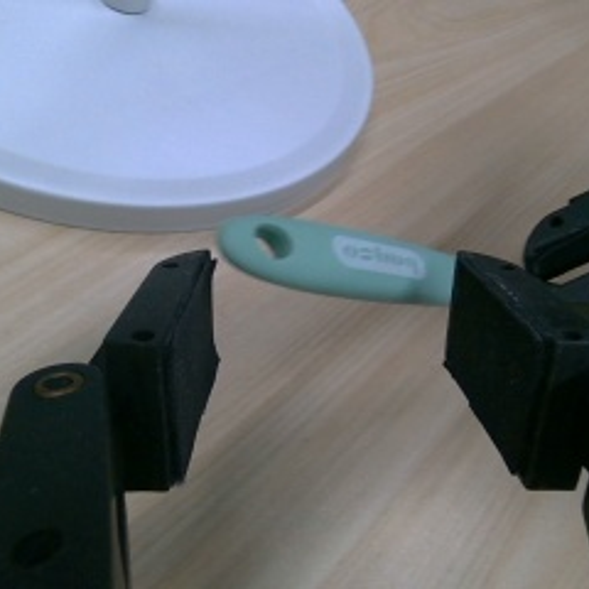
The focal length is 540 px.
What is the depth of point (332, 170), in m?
0.199
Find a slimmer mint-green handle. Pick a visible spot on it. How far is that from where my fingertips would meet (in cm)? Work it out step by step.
Where the fingertips would meet: at (346, 304), depth ≈ 11.2 cm
Slimmer mint-green handle: at (312, 256), depth ≈ 9.7 cm
Ahead = object depth - fingertip depth = 9.7 - 11.2 = -1.5 cm
Right of the fingertips ≈ -0.7 cm
Down from the fingertips ≈ -0.9 cm
Distance = √(ahead² + right² + down²) = √((-1.5)² + (-0.7)² + (-0.9)²) = 1.9 cm
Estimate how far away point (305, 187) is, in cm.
19.0
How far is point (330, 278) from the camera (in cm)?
9.8
